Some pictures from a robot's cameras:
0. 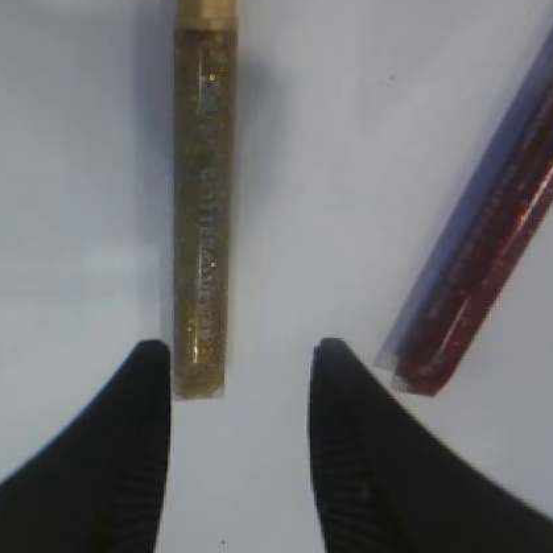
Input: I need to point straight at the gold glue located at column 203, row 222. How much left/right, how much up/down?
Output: Move 0.8 centimeters to the left and 1.6 centimeters up to align with the gold glue located at column 203, row 222.
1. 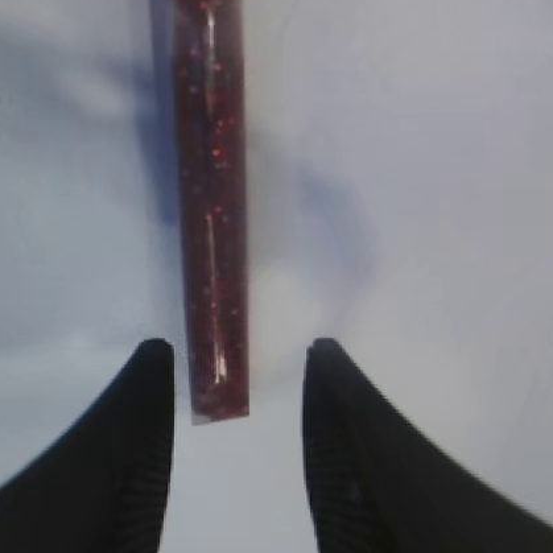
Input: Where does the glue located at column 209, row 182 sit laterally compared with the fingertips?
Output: 0.6 centimeters to the left.
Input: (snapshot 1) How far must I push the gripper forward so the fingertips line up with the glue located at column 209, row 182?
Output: Approx. 2.1 centimeters.
